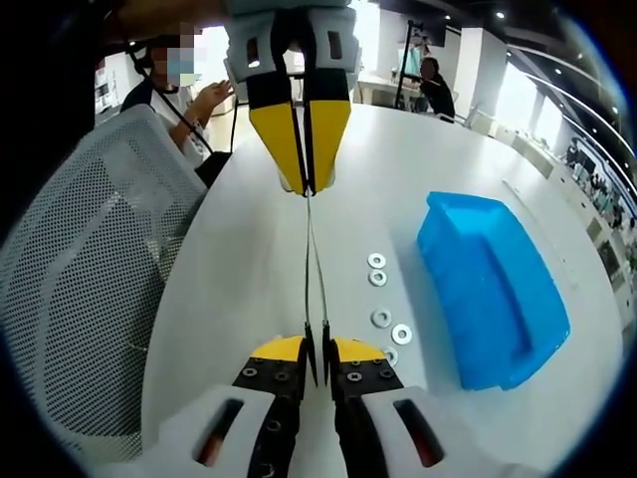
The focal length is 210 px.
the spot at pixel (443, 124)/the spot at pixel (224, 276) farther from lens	The spot at pixel (443, 124)
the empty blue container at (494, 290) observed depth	0.154 m
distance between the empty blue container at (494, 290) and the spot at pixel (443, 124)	0.683 m
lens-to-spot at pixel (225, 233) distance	0.193 m
